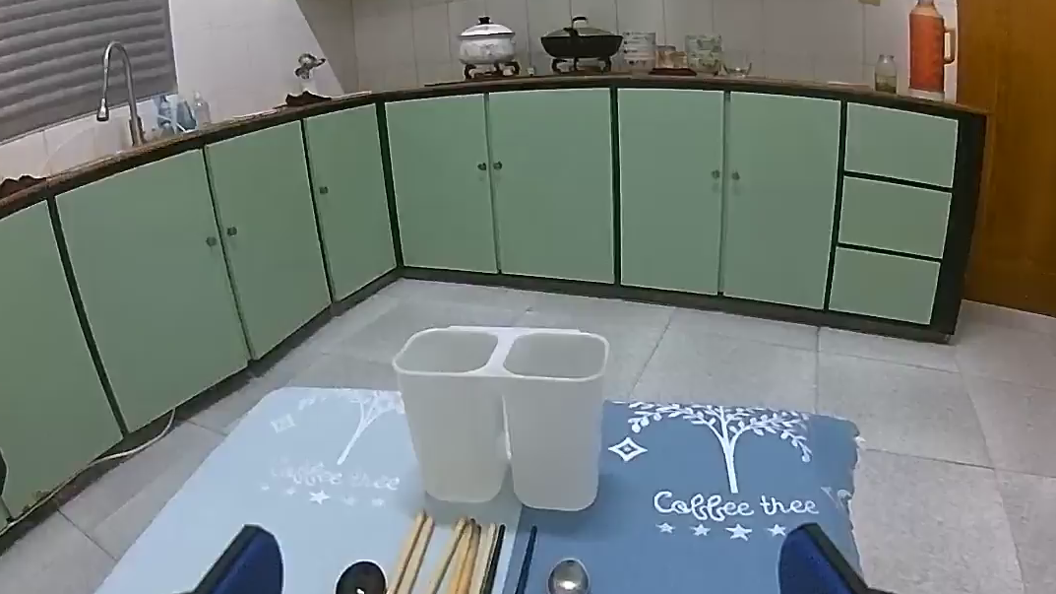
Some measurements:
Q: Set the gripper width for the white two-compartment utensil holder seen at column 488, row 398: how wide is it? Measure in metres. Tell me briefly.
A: Around 0.142 meters across.
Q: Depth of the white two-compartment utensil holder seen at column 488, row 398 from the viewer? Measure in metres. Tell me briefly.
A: I'd estimate 0.421 meters.
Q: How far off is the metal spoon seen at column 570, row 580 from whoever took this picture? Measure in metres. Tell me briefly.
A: Looks like 0.388 meters.
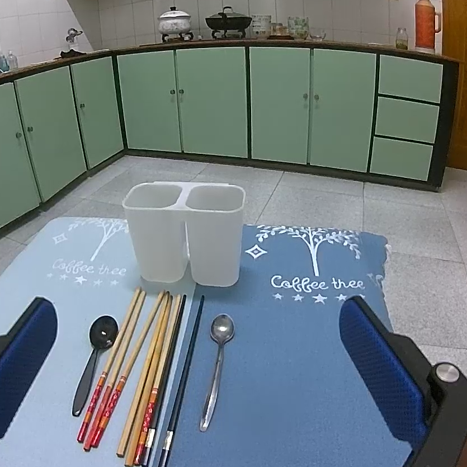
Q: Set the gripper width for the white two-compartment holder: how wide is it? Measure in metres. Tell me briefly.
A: Around 0.143 meters across.
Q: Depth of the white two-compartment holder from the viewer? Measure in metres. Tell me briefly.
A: I'd estimate 0.419 meters.
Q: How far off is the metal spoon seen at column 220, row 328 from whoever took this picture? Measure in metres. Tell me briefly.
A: Looks like 0.383 meters.
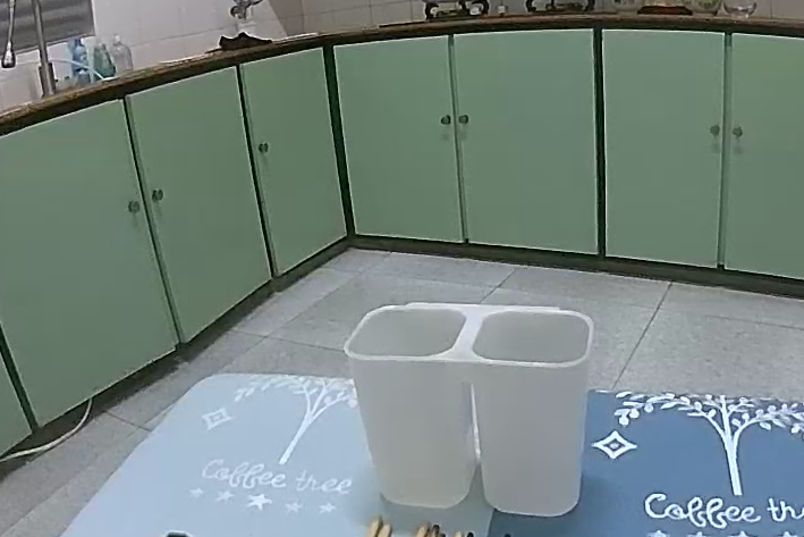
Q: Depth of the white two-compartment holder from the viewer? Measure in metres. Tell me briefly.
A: I'd estimate 0.422 meters.
